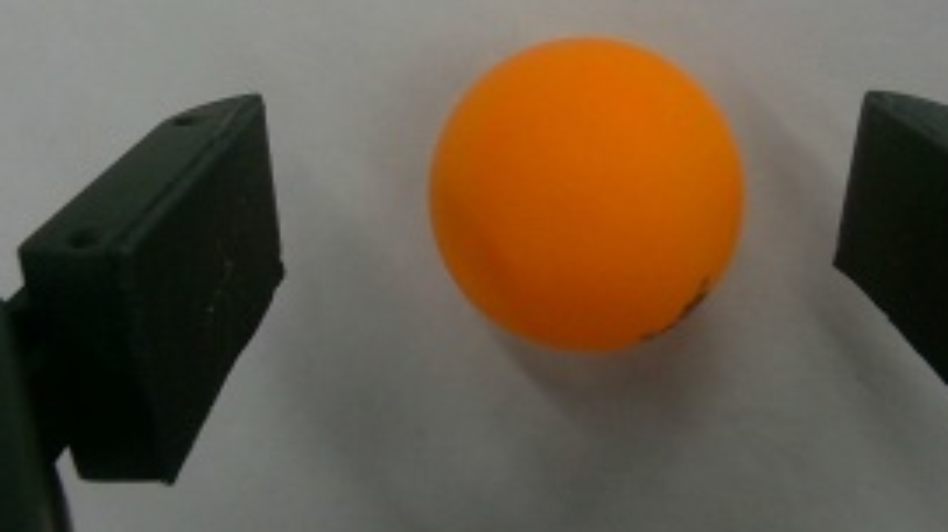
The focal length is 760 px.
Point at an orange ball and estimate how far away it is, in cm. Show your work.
Location: (582, 194)
Edges: (432, 196), (743, 196)
Apparent size = 743 − 432 = 311 px
True size ≈ 3.8 cm
Depth = focal length × true size / apparent size = 760 × 3.8 / 311 = 9.3 cm
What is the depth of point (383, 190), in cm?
12.1
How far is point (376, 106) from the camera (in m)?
0.122
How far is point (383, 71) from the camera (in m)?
0.122
